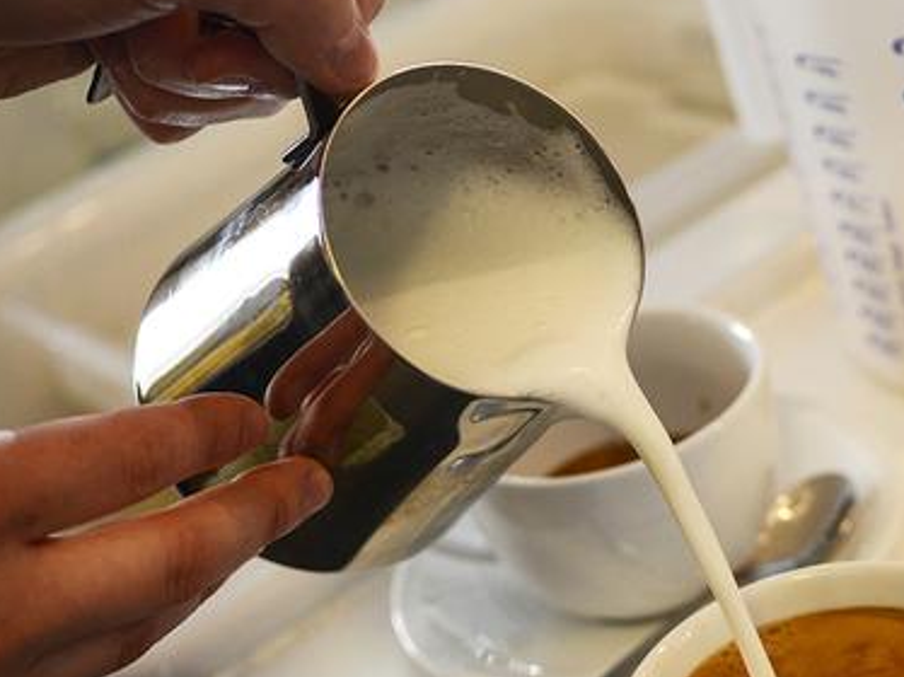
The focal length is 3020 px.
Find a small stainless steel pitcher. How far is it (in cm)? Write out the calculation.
Pixel: (327, 342)
Endpoints: (313, 569), (390, 76)
Apparent size = √((390 − 313)² + (569 − 76)²) = 499 px
Real size ≈ 11.6 cm
Distance = focal length × real size ÷ apparent size = 3020 × 11.6 ÷ 499 = 70.2 cm
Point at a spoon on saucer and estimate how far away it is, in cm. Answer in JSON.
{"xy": [772, 552], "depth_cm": 83.1}
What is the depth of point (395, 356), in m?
0.681
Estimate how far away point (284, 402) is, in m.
0.702
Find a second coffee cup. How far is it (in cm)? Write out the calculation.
Pixel: (612, 494)
Endpoints: (535, 593), (760, 351)
Apparent size = √((760 − 535)² + (593 − 351)²) = 330 px
Real size ≈ 8.9 cm
Distance = focal length × real size ÷ apparent size = 3020 × 8.9 ÷ 330 = 81.4 cm
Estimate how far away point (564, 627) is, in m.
0.839
